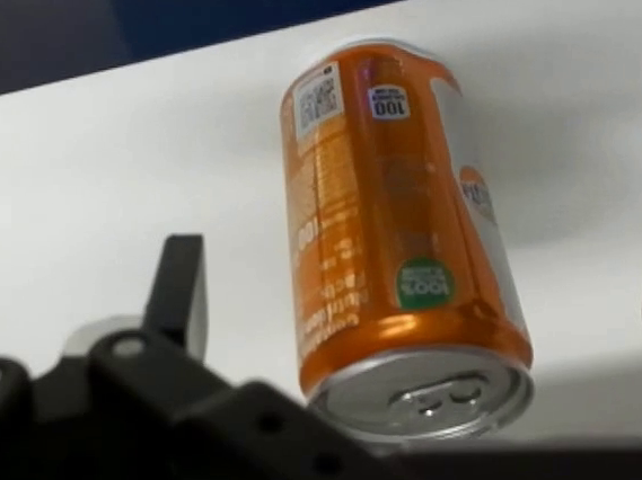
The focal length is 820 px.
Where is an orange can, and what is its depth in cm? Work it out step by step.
Position in the image: (394, 212)
Edge pixels: (290, 249), (499, 234)
Apparent size = √((499 − 290)² + (249 − 234)²) = 210 px
Actual size ≈ 5.5 cm
Distance = focal length × actual size ÷ apparent size = 820 × 5.5 ÷ 210 = 21.5 cm
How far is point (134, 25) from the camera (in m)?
0.263
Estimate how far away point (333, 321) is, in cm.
20.0
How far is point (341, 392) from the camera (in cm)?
19.9
